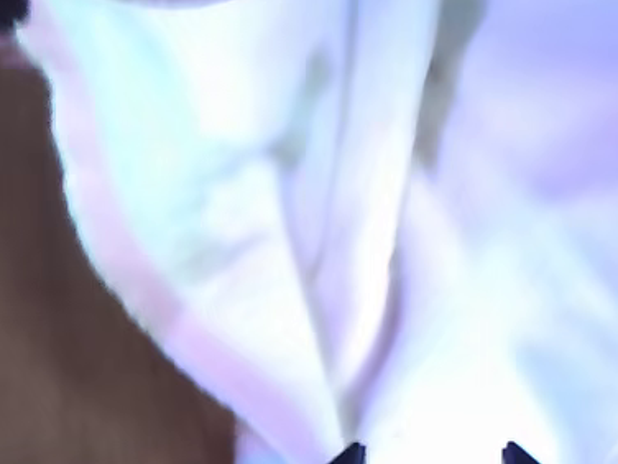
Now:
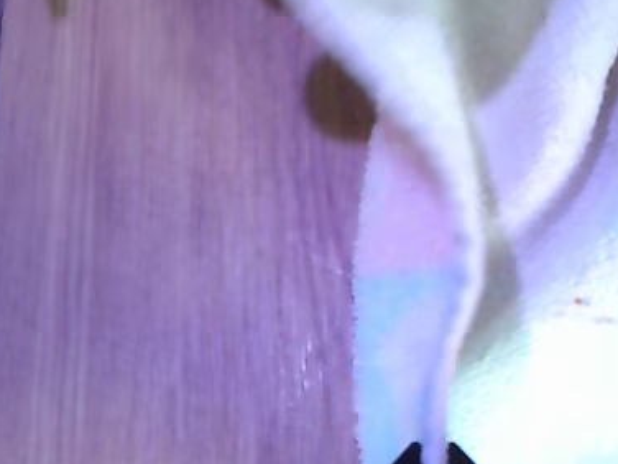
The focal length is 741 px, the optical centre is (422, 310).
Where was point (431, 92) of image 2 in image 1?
[259, 282]
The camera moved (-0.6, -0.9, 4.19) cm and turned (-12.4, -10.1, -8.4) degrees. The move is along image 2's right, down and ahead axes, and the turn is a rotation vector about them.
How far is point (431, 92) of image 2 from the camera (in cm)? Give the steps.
Match in image 1: (259, 282)
Lens distortion: small
With the camera's turn undone = (259, 282) rotated by (12.4, 10.1, 8.4) degrees = (407, 106)
Parallax in x = 407 − 431 = -24 px
Pixels from centre = 407 − 422 = -15 px
Depth = (focal length × move right − pixels from centre × move ahead) / parallax = (741 × (-0.6) − (-15) × 4.19) / (-24) = (-444.6 − (-62.85)) / (-24) = -381.75 / (-24) = 15.9 cm
